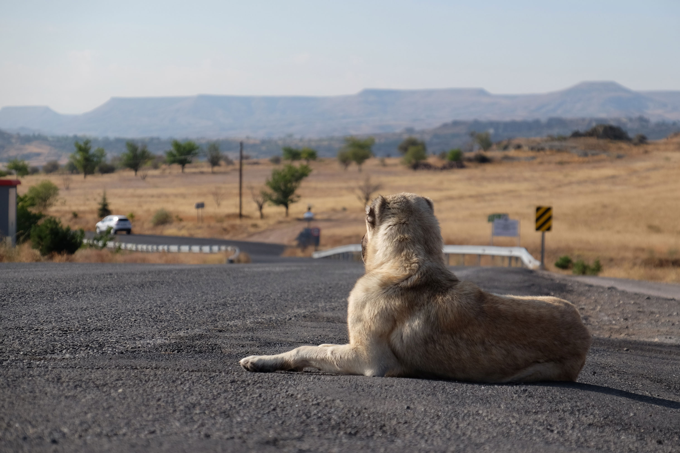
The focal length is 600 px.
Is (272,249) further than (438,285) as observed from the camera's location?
Yes

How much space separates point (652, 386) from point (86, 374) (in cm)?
489

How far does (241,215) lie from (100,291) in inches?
2143

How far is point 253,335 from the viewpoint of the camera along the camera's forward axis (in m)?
7.07

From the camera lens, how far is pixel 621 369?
6383 millimetres

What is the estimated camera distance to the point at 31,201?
100 ft

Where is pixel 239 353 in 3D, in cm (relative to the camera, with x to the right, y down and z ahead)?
(-98, 123, 582)

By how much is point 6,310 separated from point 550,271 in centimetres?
1737

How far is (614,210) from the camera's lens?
174ft

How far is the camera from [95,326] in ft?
21.5

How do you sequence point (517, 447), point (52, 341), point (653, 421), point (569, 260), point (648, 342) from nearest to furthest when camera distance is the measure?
point (517, 447), point (653, 421), point (52, 341), point (648, 342), point (569, 260)

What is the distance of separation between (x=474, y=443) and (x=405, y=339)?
4.20 feet

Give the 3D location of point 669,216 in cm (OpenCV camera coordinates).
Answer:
(2642, -79, 4822)

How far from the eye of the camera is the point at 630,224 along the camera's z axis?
45.9m

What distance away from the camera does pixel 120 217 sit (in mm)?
51188

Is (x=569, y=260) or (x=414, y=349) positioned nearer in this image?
(x=414, y=349)

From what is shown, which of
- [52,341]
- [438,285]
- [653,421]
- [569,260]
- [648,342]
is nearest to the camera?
[653,421]

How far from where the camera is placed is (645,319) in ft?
36.9

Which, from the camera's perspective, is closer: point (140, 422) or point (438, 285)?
point (140, 422)

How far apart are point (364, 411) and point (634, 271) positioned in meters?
23.2

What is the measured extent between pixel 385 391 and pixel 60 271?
34.4 feet

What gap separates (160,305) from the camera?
8.74 meters

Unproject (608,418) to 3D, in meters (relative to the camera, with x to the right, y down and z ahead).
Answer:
(1.76, 1.26, 3.94)
